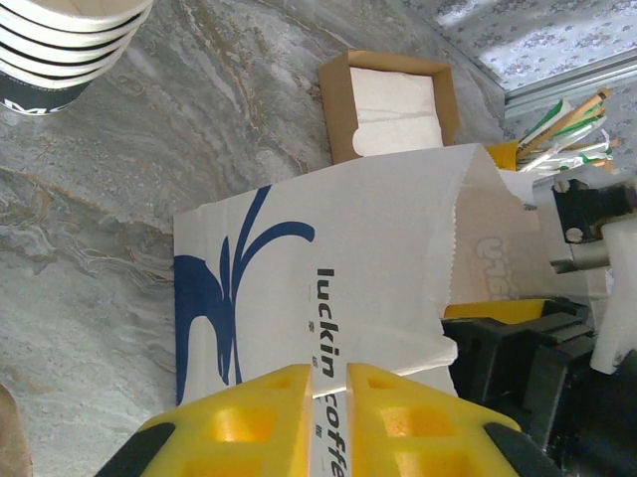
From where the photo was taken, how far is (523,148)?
560 mm

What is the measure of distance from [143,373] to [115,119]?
8.64 inches

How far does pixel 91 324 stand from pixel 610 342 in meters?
0.34

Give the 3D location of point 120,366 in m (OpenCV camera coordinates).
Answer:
(-0.169, 0.107, 0.324)

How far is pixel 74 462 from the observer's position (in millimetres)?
299

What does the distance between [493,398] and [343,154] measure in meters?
0.37

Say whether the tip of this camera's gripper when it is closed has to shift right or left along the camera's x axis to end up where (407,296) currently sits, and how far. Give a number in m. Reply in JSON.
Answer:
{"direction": "right", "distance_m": 0.031}

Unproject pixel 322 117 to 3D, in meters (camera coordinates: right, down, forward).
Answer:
(-0.001, -0.149, 0.480)

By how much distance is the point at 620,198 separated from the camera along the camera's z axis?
0.455ft

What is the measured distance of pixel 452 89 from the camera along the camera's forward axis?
1.874ft

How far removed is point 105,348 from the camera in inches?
12.49

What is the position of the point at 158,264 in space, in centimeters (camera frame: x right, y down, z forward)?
(-14.7, 2.3, 34.8)

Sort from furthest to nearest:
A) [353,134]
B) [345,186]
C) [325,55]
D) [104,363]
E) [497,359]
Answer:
[325,55] > [353,134] > [104,363] > [345,186] > [497,359]

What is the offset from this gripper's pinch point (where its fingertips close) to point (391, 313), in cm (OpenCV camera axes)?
(2.6, -0.6, 6.1)

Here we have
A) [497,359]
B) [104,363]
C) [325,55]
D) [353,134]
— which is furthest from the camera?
[325,55]

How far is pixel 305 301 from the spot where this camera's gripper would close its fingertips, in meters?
0.10

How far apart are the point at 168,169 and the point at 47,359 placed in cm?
18.1

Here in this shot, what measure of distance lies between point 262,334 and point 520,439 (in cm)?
18.4

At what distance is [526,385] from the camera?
135 millimetres

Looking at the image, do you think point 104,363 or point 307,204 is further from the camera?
point 104,363

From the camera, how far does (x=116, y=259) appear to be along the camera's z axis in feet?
1.07

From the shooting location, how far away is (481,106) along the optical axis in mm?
738

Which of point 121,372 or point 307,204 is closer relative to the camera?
point 307,204

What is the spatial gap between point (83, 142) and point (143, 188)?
0.06m

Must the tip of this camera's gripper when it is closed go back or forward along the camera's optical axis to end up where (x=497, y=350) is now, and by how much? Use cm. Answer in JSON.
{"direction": "forward", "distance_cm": 3.4}

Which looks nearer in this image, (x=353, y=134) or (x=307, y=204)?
(x=307, y=204)

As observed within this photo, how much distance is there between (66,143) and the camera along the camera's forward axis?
1.007 ft
